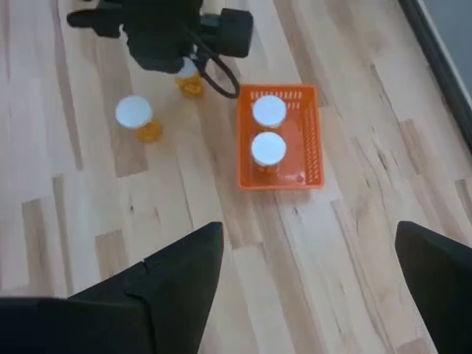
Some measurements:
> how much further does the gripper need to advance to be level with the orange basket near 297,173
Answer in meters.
0.354 meters
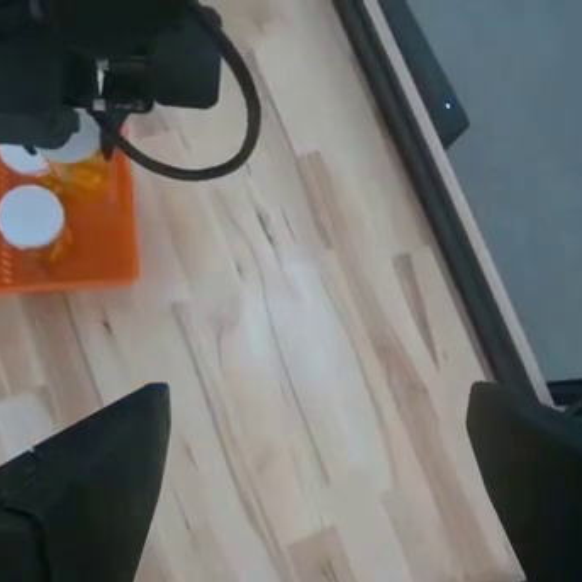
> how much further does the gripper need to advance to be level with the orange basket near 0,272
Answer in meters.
0.300 meters
